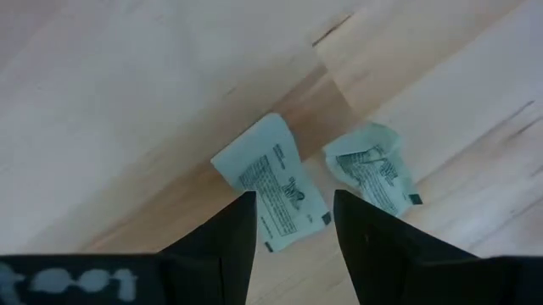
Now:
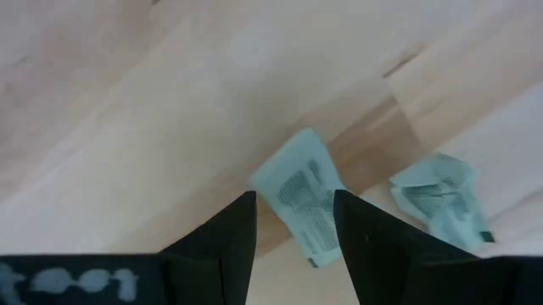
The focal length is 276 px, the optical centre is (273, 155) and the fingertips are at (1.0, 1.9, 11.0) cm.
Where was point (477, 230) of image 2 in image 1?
[406, 193]
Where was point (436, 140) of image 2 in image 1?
[366, 108]
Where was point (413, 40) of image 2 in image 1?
[341, 7]
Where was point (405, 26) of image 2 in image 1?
out of view
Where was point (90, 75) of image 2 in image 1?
out of view
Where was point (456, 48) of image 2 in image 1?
[382, 16]
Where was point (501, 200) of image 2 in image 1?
[427, 164]
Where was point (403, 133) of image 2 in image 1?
[335, 101]
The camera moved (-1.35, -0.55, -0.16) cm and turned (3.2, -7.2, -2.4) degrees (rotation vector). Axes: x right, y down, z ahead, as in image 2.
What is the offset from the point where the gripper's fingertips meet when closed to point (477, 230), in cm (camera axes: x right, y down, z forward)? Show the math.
Match in image 1: (406, 193)
Lens distortion: small
Corrected for the turn = (406, 193) rotated by (-3.2, 7.2, 2.4) degrees = (451, 219)
Shift in x = 451 - 477 = -26 px
Pixels from centre = 451 - 273 = 178 px
Depth = (focal length * move right - pixels from centre * move ahead) / shift = (276 * (-1.35) - 178 * (-0.16)) / (-26) = (-372.6 - (-28.48)) / (-26) = -344.12 / (-26) = 13.2 cm
Right of the camera = (x - centre x) * depth / focal length = (477 - 273) * 13.2 / 276 = 9.8 cm
Down from the camera = (y - centre y) * depth / focal length = (230 - 155) * 13.2 / 276 = 3.6 cm
From the fingertips = (right, down, depth) - fingertips = (9.8, 3.6, 13.2) - (1.0, 1.9, 11.0) = (8.8, 1.7, 2.2) cm
Is that point where the fingertips would close? no
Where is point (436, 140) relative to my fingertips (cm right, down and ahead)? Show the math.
Match in image 1: (366, 108)
Lens distortion: small
Corrected for the turn = (366, 108) rotated by (-3.2, 7.2, 2.4) degrees = (407, 127)
Shift in x = 407 - 436 = -29 px
Pixels from centre = 407 - 273 = 134 px
Depth = (focal length * move right - pixels from centre * move ahead) / shift = (276 * (-1.35) - 134 * (-0.16)) / (-29) = (-372.6 - (-21.44)) / (-29) = -351.16 / (-29) = 12.1 cm
Right of the camera = (x - centre x) * depth / focal length = (436 - 273) * 12.1 / 276 = 7.1 cm
Down from the camera = (y - centre y) * depth / focal length = (140 - 155) * 12.1 / 276 = -0.7 cm
From the fingertips = (right, down, depth) - fingertips = (7.1, -0.7, 12.1) - (1.0, 1.9, 11.0) = (6.1, -2.6, 1.1) cm
Is that point where the fingertips would close? no
